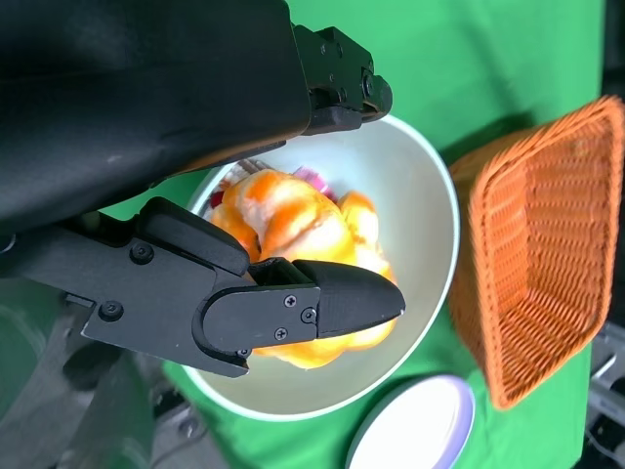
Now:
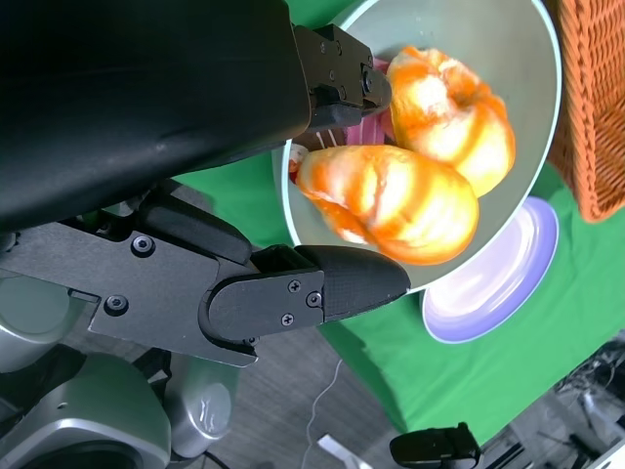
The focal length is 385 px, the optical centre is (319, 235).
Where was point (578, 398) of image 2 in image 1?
out of view
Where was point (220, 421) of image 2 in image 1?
out of view
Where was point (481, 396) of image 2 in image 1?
out of view
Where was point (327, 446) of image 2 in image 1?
out of view
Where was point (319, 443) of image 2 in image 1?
out of view
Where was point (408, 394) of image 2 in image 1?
out of view
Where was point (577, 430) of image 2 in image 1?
out of view
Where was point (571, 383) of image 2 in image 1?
out of view
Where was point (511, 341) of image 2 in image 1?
out of view
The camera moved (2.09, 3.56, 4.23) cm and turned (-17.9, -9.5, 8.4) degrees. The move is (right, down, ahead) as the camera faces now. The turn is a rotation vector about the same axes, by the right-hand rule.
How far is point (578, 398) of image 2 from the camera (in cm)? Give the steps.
Match in image 1: out of view, so can't triangulate
Depth by eye ~ 296.4 cm
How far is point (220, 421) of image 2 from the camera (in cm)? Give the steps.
Match in image 1: out of view, so can't triangulate
Depth by eye ~ 47.1 cm
